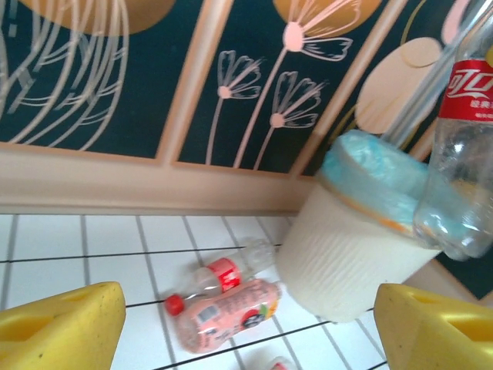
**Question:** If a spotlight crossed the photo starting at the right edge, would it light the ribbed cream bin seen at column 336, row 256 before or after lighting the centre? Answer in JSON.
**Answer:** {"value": "before"}

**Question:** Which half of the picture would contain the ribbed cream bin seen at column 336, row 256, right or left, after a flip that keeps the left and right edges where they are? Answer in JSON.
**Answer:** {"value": "right"}

